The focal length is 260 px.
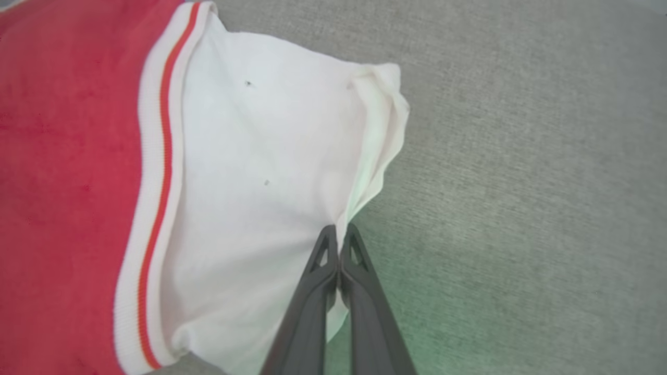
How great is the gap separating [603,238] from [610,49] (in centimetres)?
12.0

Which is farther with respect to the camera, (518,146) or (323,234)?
(518,146)

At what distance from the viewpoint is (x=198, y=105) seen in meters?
0.112

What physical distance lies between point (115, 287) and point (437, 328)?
5.00 inches

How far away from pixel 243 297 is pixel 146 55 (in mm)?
115

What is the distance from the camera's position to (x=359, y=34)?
0.130 meters

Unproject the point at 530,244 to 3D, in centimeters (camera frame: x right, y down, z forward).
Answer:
(8.7, 2.6, 11.1)

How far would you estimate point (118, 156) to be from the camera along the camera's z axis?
0.106m

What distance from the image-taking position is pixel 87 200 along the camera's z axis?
0.102m

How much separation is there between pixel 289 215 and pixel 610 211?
0.151 metres

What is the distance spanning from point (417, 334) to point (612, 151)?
13.6cm

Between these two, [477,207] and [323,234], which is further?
[477,207]

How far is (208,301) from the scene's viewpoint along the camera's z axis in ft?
0.321

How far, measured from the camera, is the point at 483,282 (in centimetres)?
10.6

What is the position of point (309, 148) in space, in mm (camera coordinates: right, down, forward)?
(-10, -16, 112)

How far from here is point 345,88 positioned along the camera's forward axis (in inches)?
4.67

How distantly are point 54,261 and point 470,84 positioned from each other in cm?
19.9

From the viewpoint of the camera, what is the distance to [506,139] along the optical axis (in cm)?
12.1

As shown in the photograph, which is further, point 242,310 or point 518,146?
point 518,146

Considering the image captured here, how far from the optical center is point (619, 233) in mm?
115

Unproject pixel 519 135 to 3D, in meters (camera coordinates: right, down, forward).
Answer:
(0.090, -0.024, 0.122)
